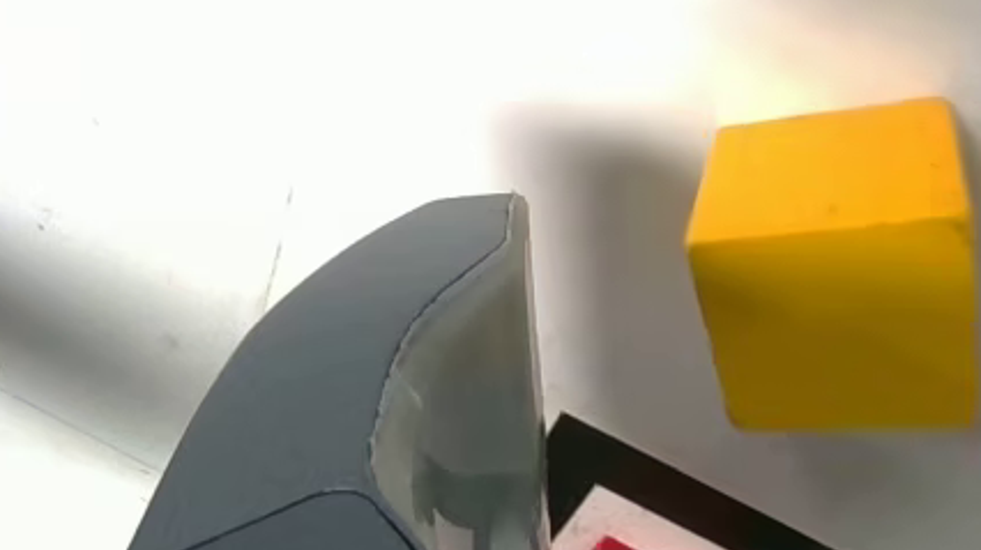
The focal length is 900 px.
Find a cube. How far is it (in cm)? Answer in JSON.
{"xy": [841, 263], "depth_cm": 13.2}
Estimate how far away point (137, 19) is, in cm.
19.2
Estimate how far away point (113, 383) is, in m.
0.271
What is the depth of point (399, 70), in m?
0.181
